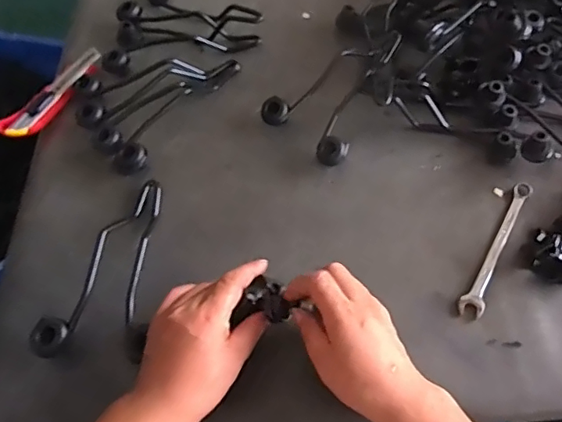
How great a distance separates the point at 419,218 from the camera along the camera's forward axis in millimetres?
573

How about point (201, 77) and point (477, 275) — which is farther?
point (201, 77)

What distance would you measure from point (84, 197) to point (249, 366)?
0.274 metres

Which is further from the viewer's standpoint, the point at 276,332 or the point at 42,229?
the point at 42,229

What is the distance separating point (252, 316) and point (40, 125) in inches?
15.03

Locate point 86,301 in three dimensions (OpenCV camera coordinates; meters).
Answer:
(-0.184, 0.085, 0.551)

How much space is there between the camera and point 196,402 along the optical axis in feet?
1.497

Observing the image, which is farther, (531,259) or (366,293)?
(531,259)

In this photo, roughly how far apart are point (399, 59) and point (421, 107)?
9.6 centimetres

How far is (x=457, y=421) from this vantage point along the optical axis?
420mm

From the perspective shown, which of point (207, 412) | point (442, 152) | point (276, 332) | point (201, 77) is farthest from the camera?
point (201, 77)

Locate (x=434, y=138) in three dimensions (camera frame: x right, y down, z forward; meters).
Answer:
(0.186, -0.086, 0.614)

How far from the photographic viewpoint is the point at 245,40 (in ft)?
2.352

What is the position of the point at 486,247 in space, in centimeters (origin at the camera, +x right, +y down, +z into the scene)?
(21.9, 3.8, 54.4)

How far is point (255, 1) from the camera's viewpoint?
2.475ft

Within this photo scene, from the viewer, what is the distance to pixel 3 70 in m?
1.382

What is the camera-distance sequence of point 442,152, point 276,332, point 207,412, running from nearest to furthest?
point 207,412, point 276,332, point 442,152

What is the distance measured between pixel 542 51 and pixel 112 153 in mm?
528

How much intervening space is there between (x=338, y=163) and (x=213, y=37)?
268mm

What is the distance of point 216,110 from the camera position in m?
0.656

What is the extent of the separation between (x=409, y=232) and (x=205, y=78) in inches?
12.86

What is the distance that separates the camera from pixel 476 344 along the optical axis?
0.504 metres

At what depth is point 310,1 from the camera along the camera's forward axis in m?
0.746
